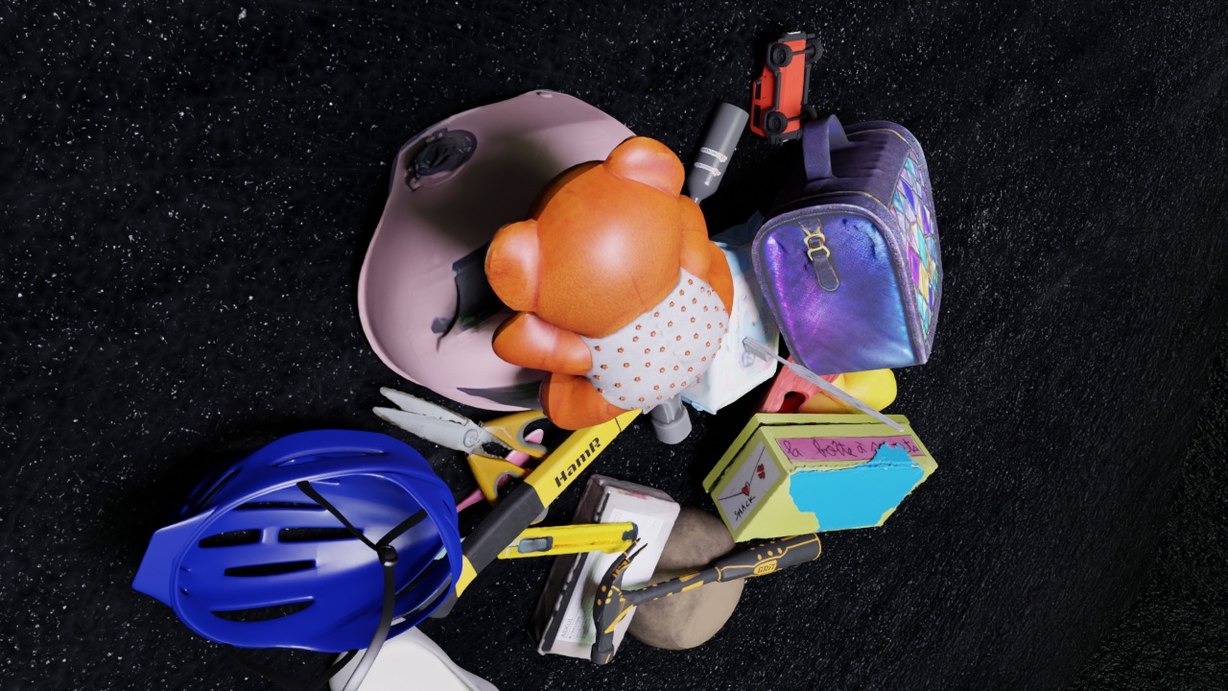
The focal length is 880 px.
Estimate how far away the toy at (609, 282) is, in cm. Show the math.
Edge pixels: (492, 347), (707, 230)
True size across the view ≈ 14.9 cm
Size in the image = √((707 - 492)² + (347 - 230)²) = 245 px
Distance = focal length · true size / size in the image = 880 · 14.9 / 245 = 53.5 cm
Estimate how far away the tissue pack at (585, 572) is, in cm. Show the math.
Edge pixels: (640, 484), (566, 656)
True size across the view ≈ 18.8 cm
Size in the image = √((640 - 566)² + (656 - 484)²) = 187 px
Distance = focal length · true size / size in the image = 880 · 18.8 / 187 = 88.5 cm
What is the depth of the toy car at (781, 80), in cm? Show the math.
Edge pixels: (794, 31), (778, 142)
True size across the view ≈ 10.3 cm
Size in the image = √((794 - 778)² + (142 - 31)²) = 112 px
Distance = focal length · true size / size in the image = 880 · 10.3 / 112 = 80.9 cm
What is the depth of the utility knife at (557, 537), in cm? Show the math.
Edge pixels: (506, 546), (636, 540)
True size across the view ≈ 11.8 cm
Size in the image = √((636 - 506)² + (546 - 540)²) = 130 px
Distance = focal length · true size / size in the image = 880 · 11.8 / 130 = 79.9 cm
